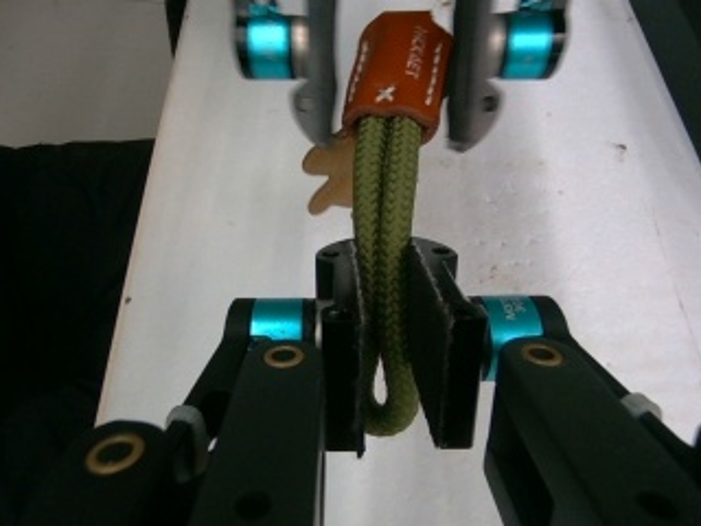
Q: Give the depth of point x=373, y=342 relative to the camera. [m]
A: It's roughly 0.097 meters from the lens.
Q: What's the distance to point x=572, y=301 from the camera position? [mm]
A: Around 227 millimeters.
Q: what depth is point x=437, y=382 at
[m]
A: About 0.077 meters.
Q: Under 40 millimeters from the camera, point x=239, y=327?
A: no
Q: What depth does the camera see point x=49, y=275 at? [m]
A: Estimated at 0.376 meters.
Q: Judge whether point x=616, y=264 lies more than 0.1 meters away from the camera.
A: yes
